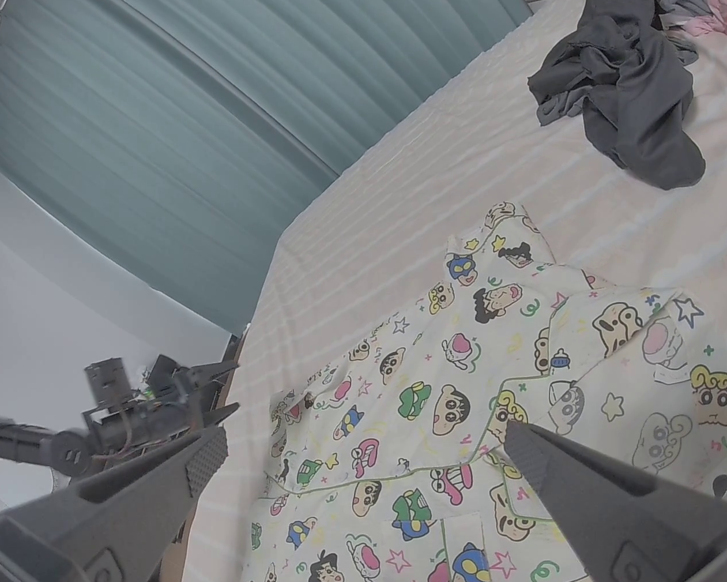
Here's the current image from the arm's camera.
is pixel [390, 179] behind pixel [624, 289] depth-wise
True or false?
Answer: true
distance from camera to pixel [89, 312] in m? A rough figure will do.
Answer: 1.63m
Note to self: check how much farther pixel [147, 343] is from the camera than pixel [323, 490]. Give it in m. A rough figure will do.
Answer: 1.56m
Guess how far pixel [434, 146] is from the lens. Give it in m. A rough figure will do.
Answer: 0.72m
What's the camera depth reading for pixel [146, 357] in m? A rough figure will do.
Answer: 1.88m
